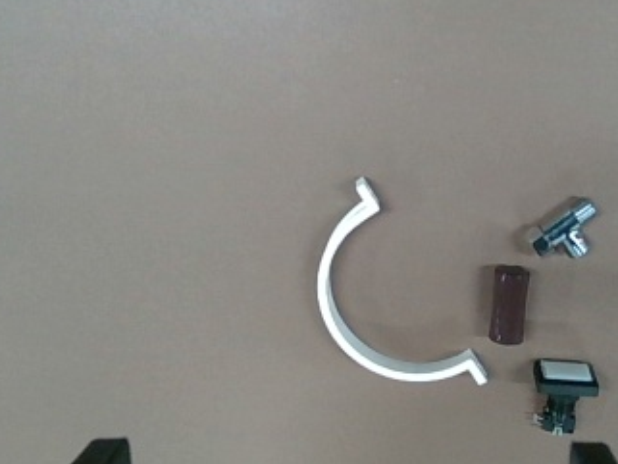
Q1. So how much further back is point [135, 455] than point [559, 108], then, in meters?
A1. In this image, point [135, 455] is behind point [559, 108] by roughly 0.132 m.

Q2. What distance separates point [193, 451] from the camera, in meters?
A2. The z-distance from the camera to point [193, 451] is 0.701 m.

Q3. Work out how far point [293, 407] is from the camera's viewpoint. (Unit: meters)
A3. From the lens, point [293, 407] is about 0.676 m away.

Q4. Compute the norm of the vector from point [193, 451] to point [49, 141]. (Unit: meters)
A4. Going straight from point [193, 451] to point [49, 141] covers 0.301 m.

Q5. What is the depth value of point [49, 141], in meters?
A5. Point [49, 141] is at a depth of 0.648 m.

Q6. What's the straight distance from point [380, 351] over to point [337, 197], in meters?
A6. A straight line from point [380, 351] to point [337, 197] would be 0.141 m long.

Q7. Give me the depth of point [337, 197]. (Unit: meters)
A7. In this image, the depth of point [337, 197] is roughly 0.623 m.

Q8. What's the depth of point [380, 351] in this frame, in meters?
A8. The depth at point [380, 351] is 0.651 m.

